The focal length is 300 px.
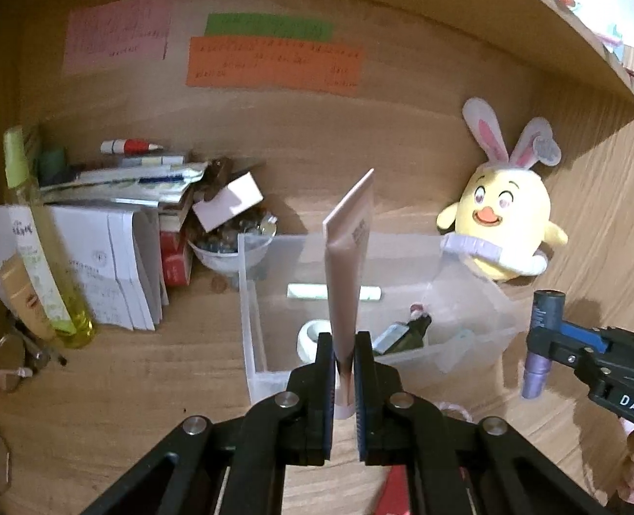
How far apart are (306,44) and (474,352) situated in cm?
37.4

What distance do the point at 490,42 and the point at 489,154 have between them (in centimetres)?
18.5

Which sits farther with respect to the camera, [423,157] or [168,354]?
[423,157]

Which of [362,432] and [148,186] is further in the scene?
[148,186]

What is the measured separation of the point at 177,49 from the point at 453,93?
1.221 ft

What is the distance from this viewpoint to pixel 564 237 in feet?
0.963

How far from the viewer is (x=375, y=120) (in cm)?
36.5

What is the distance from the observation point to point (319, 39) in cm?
28.7

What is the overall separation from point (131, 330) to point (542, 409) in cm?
45.1

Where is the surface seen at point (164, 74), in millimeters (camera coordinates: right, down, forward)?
(-182, -210, 268)

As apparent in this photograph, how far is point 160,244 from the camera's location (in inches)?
10.92

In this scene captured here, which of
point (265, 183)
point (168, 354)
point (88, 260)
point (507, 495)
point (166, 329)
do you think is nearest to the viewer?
point (507, 495)

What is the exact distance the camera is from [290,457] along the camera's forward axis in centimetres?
6.1

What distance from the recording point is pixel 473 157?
426 millimetres

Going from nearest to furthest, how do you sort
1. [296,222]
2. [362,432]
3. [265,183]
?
[362,432] → [265,183] → [296,222]

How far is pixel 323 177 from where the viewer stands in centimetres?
40.0

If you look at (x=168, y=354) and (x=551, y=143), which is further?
(x=551, y=143)

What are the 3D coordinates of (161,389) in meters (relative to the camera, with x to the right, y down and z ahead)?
(-0.140, 0.115, 0.222)

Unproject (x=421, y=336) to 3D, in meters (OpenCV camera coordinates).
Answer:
(0.101, 0.077, 0.272)

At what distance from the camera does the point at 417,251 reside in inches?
14.03

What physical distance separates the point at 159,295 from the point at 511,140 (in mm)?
573

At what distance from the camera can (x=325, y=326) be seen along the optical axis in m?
0.272

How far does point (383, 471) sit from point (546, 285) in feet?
1.322
